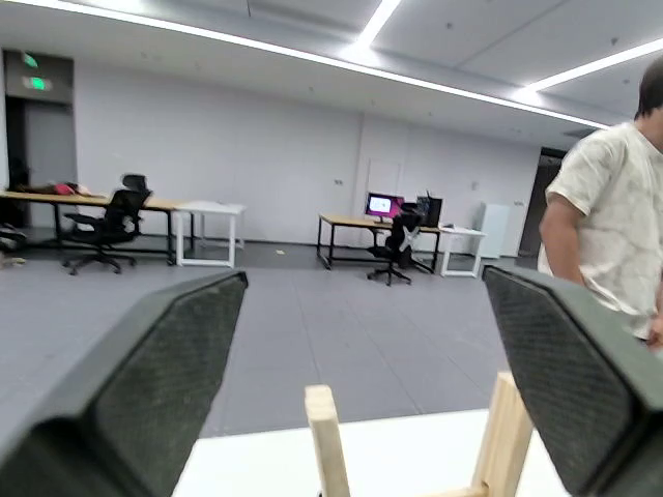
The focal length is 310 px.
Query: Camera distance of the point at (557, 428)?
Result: 6.5 centimeters
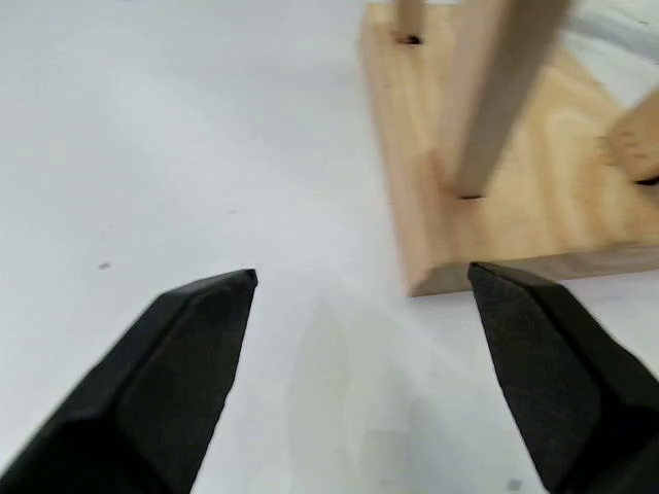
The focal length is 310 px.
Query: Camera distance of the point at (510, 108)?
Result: 9.3 centimeters
